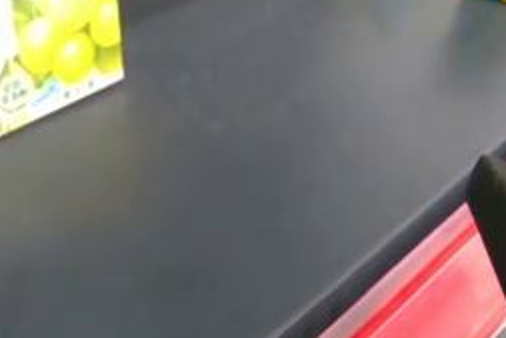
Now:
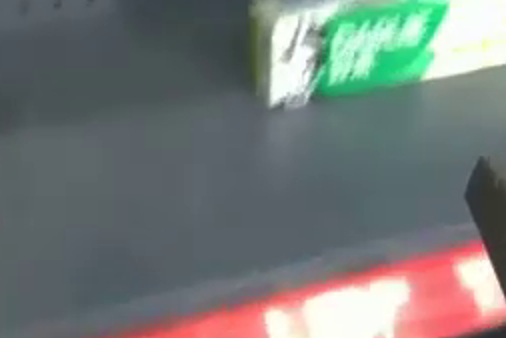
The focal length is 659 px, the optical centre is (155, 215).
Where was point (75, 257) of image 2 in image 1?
out of view
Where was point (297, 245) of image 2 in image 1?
out of view
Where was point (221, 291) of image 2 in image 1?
out of view
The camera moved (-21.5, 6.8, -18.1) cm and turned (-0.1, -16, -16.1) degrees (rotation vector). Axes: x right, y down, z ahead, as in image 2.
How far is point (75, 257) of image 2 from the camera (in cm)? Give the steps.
Match in image 1: out of view, so can't triangulate
Estimated depth ~ 30.8 cm
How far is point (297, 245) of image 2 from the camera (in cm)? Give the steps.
Match in image 1: out of view, so can't triangulate
Estimated depth ~ 30.9 cm
